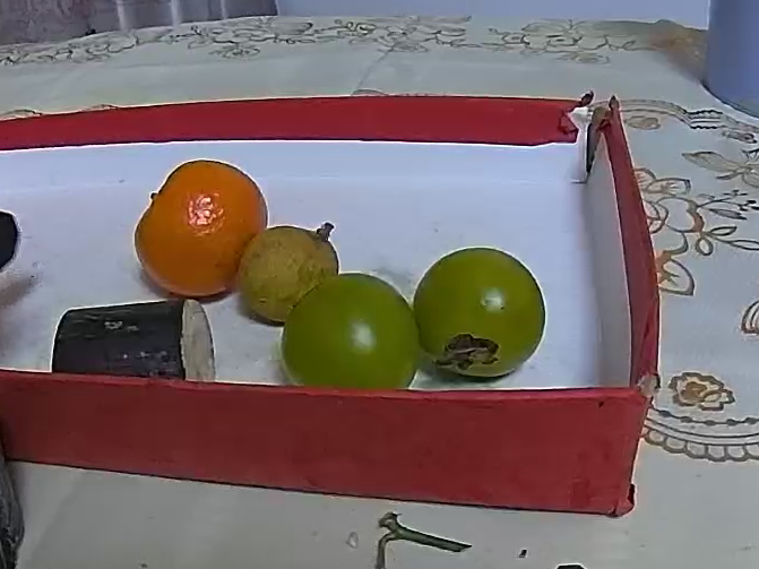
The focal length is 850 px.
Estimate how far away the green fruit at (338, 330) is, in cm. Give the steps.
Actual size ≈ 3.2 cm
Edges: (284, 330), (415, 330)
Apparent size = 415 − 284 = 131 px
Depth = focal length × actual size / apparent size = 850 × 3.2 / 131 = 20.8 cm
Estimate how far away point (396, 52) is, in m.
0.528
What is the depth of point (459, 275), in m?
0.210
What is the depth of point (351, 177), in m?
0.336
